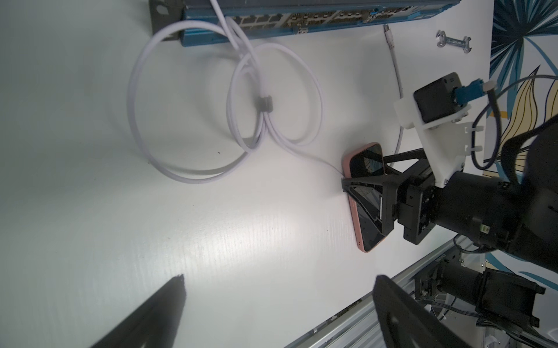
(1) What advance is still needed to bring the fingertips level with the phone seen at [367, 162] in cm? Round it.
Solution: 20
(2) lateral delta fingertips to the phone seen at [367, 162]
Measure in cm. Round it. Use signs: + is right.
Solution: 13
